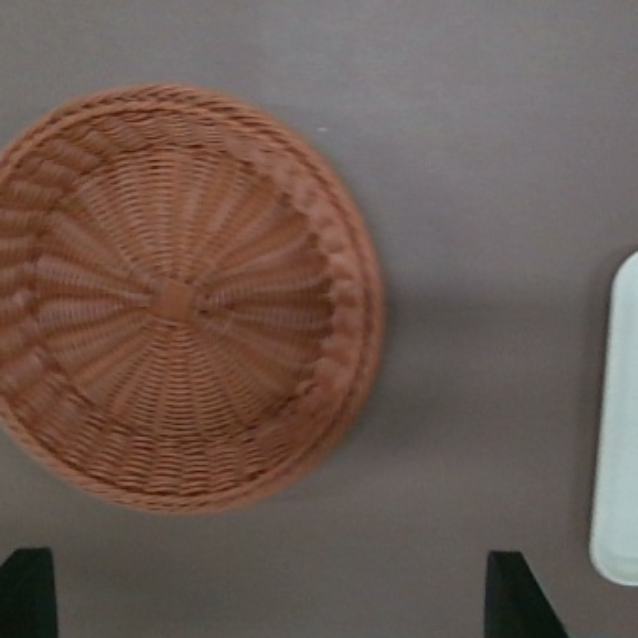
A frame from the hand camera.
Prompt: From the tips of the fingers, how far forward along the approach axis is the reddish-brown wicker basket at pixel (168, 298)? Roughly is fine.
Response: 37 cm

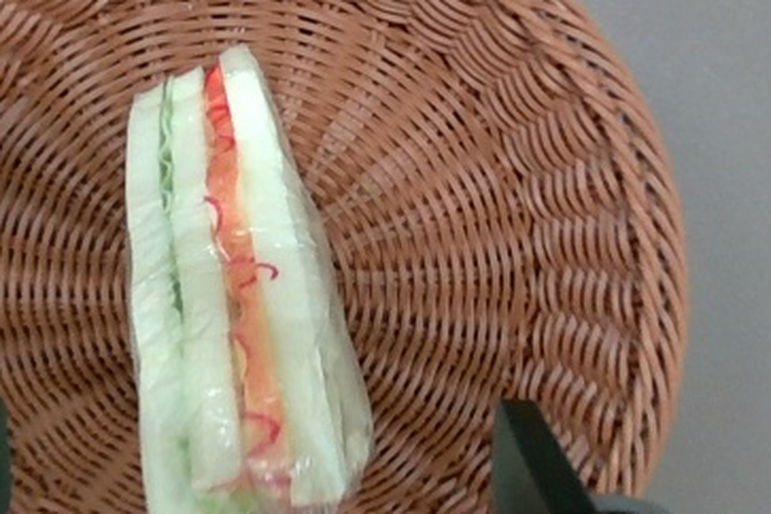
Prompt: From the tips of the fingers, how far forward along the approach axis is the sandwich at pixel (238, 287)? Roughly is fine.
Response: 5 cm

